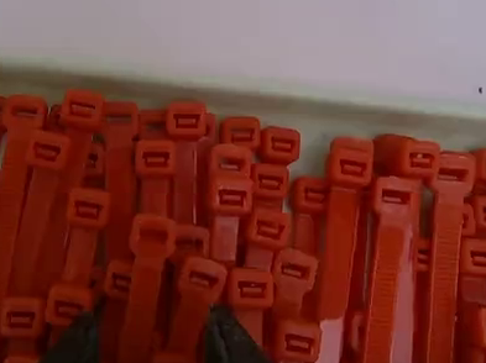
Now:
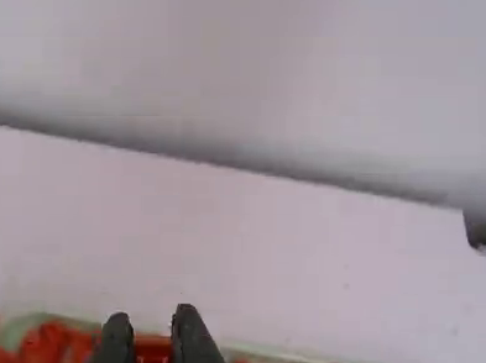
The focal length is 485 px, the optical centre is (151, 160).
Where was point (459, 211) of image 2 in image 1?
out of view
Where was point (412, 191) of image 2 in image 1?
out of view
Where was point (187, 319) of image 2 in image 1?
on the gripper
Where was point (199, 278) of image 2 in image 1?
out of view
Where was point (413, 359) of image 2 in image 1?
out of view
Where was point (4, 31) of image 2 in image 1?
out of view
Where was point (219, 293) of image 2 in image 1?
[328, 5]
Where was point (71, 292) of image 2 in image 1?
[1, 22]
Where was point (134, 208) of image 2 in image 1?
out of view
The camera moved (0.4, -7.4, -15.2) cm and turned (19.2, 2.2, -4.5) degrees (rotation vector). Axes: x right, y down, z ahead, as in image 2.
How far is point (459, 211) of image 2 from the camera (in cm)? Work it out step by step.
In image 1: out of view, so can't triangulate
Estimated depth: about 34.0 cm
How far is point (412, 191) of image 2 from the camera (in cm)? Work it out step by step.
In image 1: out of view, so can't triangulate
Estimated depth: about 35.7 cm
